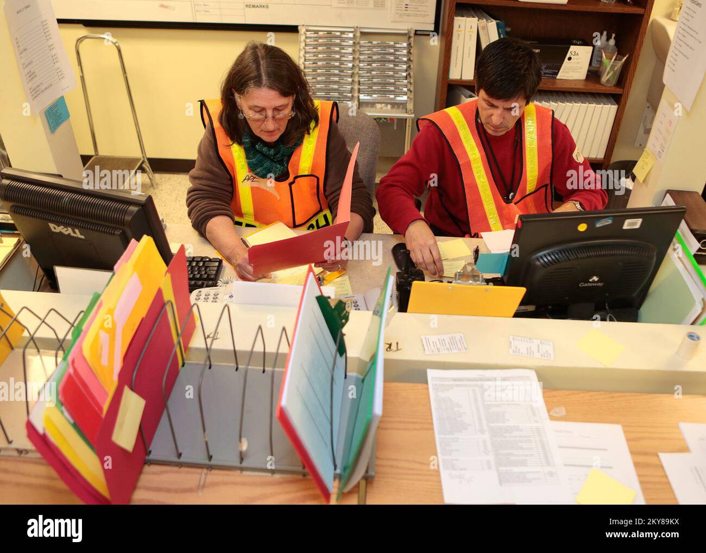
- width across the printed form located at (495, 438): 215 millimetres.
- the red folder located at (143, 388) longest dimension: 332 millimetres.
- the red folder located at (143, 388) depth value: 977 millimetres.
